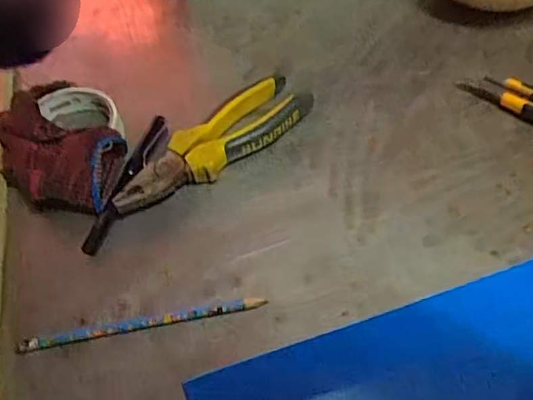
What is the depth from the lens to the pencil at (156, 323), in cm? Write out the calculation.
Edge pixels: (16, 348), (265, 300)
Actual size across the line of sight ≈ 17.6 cm
Size in the image = √((265 - 16)² + (348 - 300)²) = 254 px
Focal length ≈ 540 px
Distance from the camera = focal length · actual size / size in the image = 540 · 17.6 / 254 = 37.4 cm
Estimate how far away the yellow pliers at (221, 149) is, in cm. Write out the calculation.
Edge pixels: (115, 209), (307, 92)
Actual size across the line of sight ≈ 18.9 cm
Size in the image = √((307 - 115)² + (209 - 92)²) = 225 px
Distance from the camera = focal length · actual size / size in the image = 540 · 18.9 / 225 = 45.4 cm
